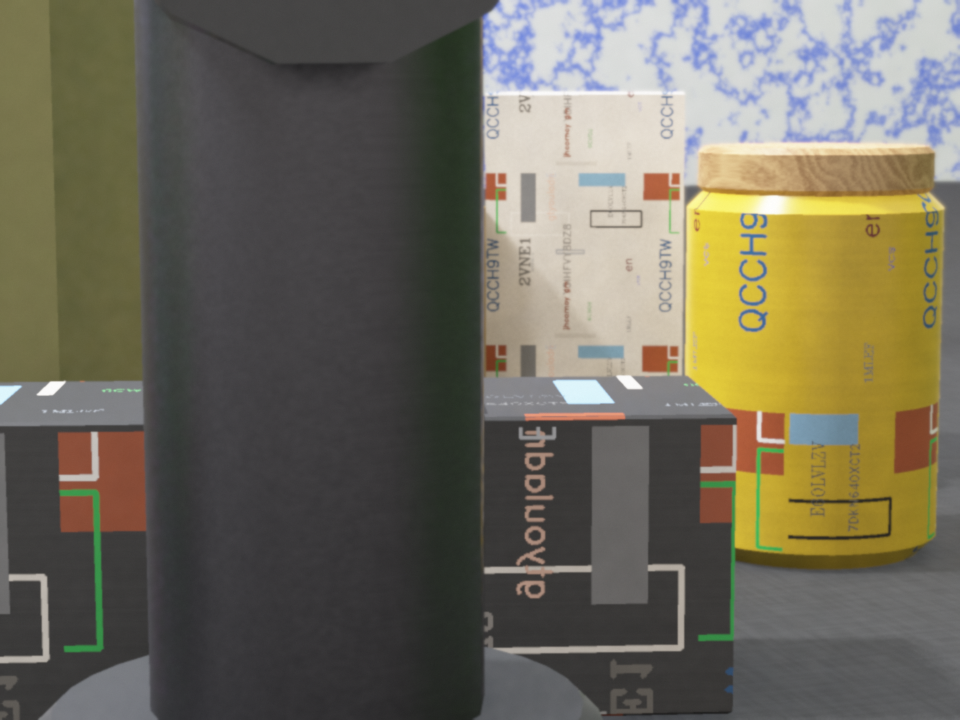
- farther from camera: the jar seen at column 821, row 344 or the spot at pixel column 518, row 29? Answer in a sentence.
- Measured from the camera, the farther of the jar seen at column 821, row 344 and the spot at pixel column 518, row 29 is the spot at pixel column 518, row 29.
- From where this photo was taken, how far away is the box seen at column 584, row 233? Roughly is fine. Answer in a sentence.
- In this image, the depth of the box seen at column 584, row 233 is roughly 77 cm.
- How long would a straight line from the jar seen at column 821, row 344 to the box seen at column 584, row 233 be? Roughly is fine. Answer in a sentence.
- The actual distance between the jar seen at column 821, row 344 and the box seen at column 584, row 233 is close to 16 cm.
- How far is the spot at pixel column 518, row 29 from the spot at pixel column 179, row 359? Roughly is fine. Answer in a sentence.
- A string stretched from the spot at pixel column 518, row 29 to the spot at pixel column 179, row 359 would measure 298 cm.
- Which one is more distant from the lens: the spot at pixel column 442, row 167 or the spot at pixel column 946, row 11? Answer in a sentence.
- Seen from the camera, of the spot at pixel column 442, row 167 and the spot at pixel column 946, row 11 the further one is the spot at pixel column 946, row 11.
- Let me know whether the spot at pixel column 372, row 182 is farther from the camera than 20 cm.
- Yep.
- Looking at this photo, what's the depth of the spot at pixel column 181, row 69? Roughly is fine. Answer in a sentence.
- The distance from the camera to the spot at pixel column 181, row 69 comes out to 35 cm.
- Can you tell if the spot at pixel column 169, row 503 is more than 20 cm away from the camera?
- Yep.
